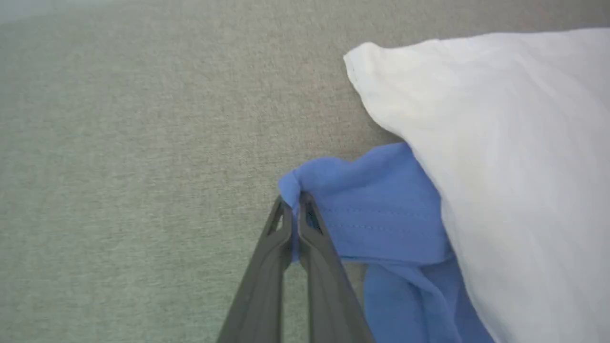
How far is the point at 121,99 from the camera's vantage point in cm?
16.9

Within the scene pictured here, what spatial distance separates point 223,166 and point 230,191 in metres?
0.02

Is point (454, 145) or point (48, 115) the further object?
point (48, 115)

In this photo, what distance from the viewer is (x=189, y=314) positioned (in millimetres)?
125

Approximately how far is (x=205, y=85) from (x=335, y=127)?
9.9 cm

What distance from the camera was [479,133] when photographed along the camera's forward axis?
0.436ft

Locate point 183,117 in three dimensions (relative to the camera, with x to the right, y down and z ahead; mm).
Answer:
(-82, -32, 160)

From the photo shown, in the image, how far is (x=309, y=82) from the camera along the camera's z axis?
0.16m

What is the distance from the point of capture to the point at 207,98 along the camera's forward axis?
0.536 ft

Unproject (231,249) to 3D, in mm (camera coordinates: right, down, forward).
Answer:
(-40, 48, 132)

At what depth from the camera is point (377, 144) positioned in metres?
0.14

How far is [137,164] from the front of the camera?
153 mm

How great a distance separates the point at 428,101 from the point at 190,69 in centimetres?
16.8

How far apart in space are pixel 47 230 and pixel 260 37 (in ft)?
0.66

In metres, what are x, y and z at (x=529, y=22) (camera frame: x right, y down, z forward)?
(0.178, -0.112, 0.171)

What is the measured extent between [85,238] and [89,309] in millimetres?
42

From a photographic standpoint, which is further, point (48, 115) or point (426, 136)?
point (48, 115)

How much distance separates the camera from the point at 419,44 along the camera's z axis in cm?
16.3

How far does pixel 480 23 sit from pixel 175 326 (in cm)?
28.9

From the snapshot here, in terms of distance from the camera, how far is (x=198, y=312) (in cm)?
12.5
